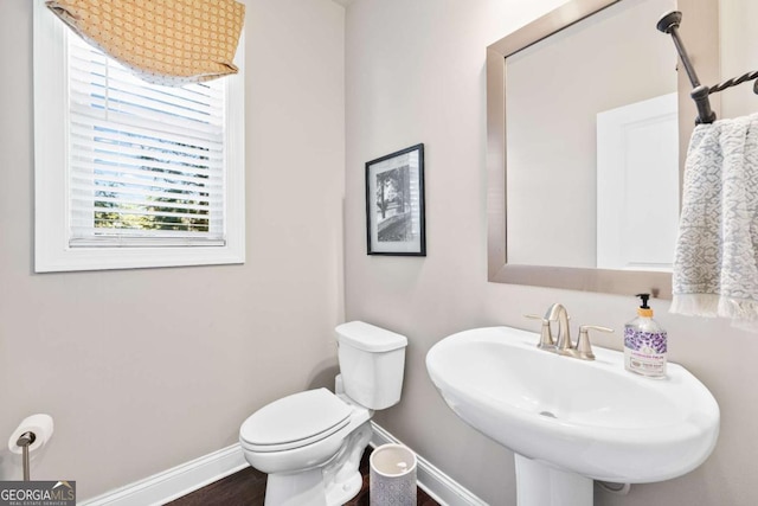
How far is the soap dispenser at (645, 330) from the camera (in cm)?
75.5
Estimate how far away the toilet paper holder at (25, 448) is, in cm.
106.0
